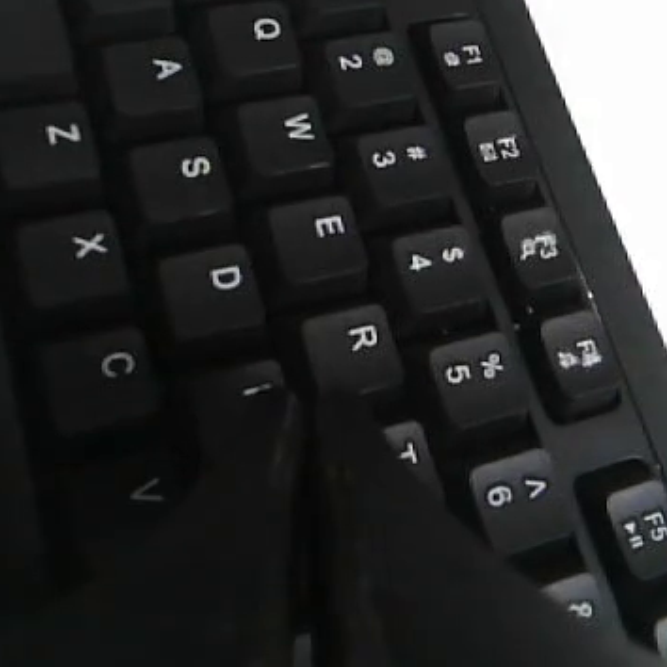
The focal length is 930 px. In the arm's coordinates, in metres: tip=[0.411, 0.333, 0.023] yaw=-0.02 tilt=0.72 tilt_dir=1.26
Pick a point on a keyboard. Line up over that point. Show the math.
Keyboard: pixel (93, 149)
Where the gripper would land: (275, 509)
Offset right in the image ≈ -0.030 m
Offset up in the image ≈ 0.054 m
Image right, in the arm's axes = (cos(yaw), sin(yaw)) = (cos(-0.02), sin(-0.02)) = (1.000, -0.020)
Image up, in the arm's axes = (-sin(yaw), cos(yaw)) = (0.020, 1.000)
Move = offset right · image right + offset up · image up = -0.030 · (1.000, -0.020) + 0.054 · (0.020, 1.000) = (-0.029, 0.055) m
New position = tip + move = (0.411, 0.333) + (-0.029, 0.055) = (0.382, 0.388) m
Distance to move = √((-0.029)² + 0.055²) = 0.062 m
Lined up before moving (within 0.02 m)? 0.062 ≥ 0.02, so no
